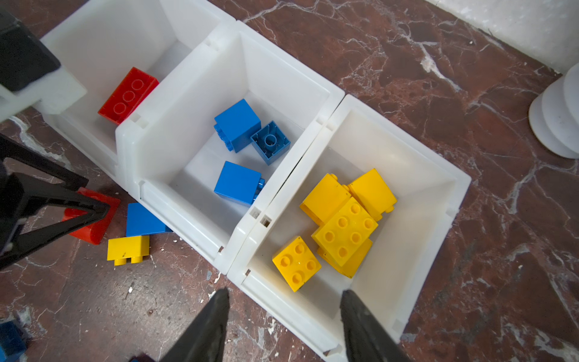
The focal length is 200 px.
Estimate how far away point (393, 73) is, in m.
0.282
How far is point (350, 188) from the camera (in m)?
0.208
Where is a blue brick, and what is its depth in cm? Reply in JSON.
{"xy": [143, 224], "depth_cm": 20.7}
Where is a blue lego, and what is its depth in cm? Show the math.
Position in the image: (238, 121)
Opposite edges: (220, 138), (255, 114)
Apparent size = sqrt((255 - 220)^2 + (138 - 114)^2) = 42 px
Physical size: about 4.5 cm
Depth = focal length * physical size / apparent size = 200 * 4.5 / 42 = 21.4 cm
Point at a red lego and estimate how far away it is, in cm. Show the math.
Position in the image: (137, 84)
Opposite edges: (110, 120), (146, 73)
Apparent size = sqrt((146 - 110)^2 + (120 - 73)^2) = 59 px
Physical size: about 6.4 cm
Depth = focal length * physical size / apparent size = 200 * 6.4 / 59 = 21.7 cm
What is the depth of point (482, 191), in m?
0.247
